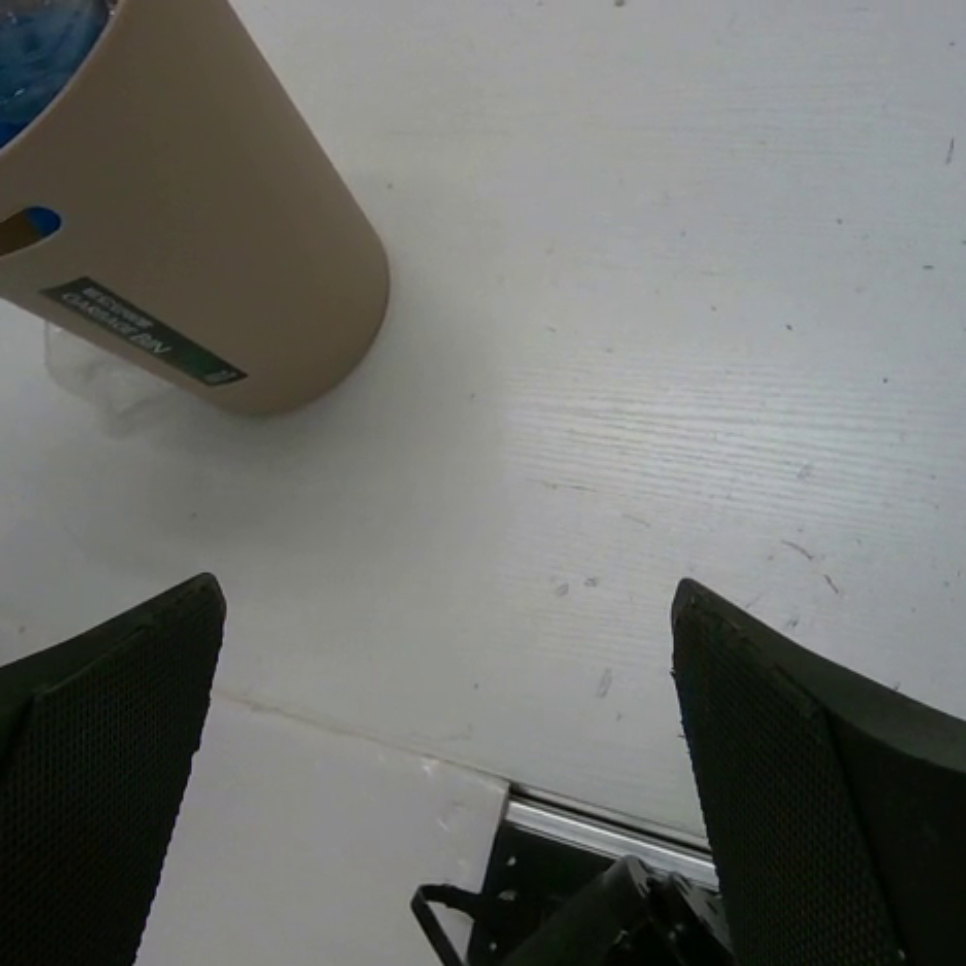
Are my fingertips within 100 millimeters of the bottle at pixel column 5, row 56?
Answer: No
